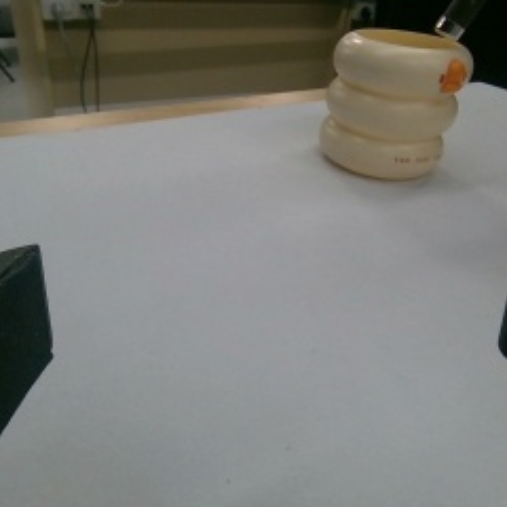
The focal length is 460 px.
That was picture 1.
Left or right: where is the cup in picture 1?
right
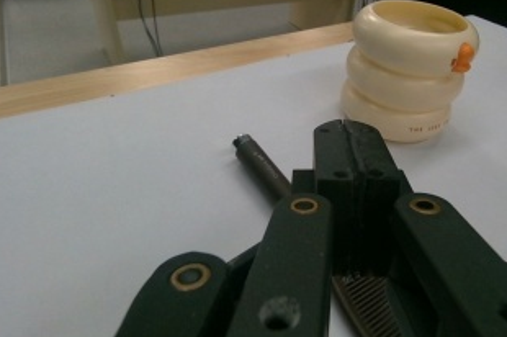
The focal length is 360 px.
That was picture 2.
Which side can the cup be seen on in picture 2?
right
